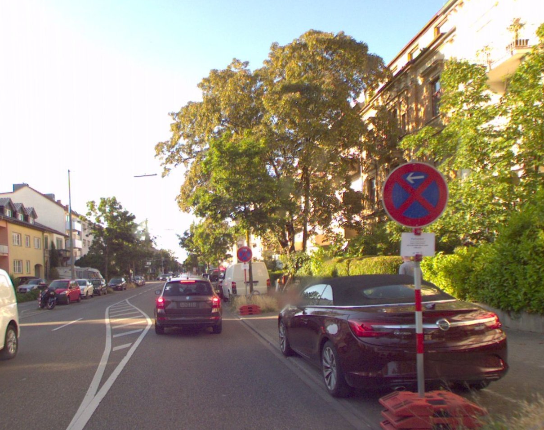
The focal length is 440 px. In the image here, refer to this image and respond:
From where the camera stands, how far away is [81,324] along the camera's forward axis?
13.0 metres

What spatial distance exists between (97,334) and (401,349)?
8.19 meters

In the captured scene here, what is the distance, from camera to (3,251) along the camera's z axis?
131 ft

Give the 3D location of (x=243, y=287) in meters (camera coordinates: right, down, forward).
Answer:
(-1.42, 3.25, 19.75)

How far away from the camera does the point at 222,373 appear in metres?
6.42

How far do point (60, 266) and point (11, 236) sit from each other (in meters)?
16.1

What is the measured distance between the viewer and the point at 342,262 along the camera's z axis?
19.0 meters

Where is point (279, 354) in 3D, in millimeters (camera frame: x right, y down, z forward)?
(100, 2583, 8145)

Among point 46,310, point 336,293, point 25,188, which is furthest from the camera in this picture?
point 25,188

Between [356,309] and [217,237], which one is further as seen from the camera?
[217,237]

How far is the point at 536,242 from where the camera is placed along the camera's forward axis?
369 inches

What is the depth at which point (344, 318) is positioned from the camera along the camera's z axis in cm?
512

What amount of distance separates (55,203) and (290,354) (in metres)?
64.8

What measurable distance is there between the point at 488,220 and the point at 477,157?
178cm

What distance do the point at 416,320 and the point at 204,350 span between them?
5123 mm

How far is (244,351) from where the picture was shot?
8.36 meters

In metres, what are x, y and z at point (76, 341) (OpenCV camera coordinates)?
(-4.50, 2.84, 9.10)

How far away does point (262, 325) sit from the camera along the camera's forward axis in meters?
12.6

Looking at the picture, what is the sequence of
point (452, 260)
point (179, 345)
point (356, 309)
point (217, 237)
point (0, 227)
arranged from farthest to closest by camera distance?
point (0, 227) → point (217, 237) → point (452, 260) → point (179, 345) → point (356, 309)

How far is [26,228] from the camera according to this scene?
4658 centimetres

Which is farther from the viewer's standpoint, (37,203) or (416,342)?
(37,203)

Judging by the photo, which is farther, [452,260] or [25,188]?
[25,188]

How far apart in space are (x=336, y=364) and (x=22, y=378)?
177 inches
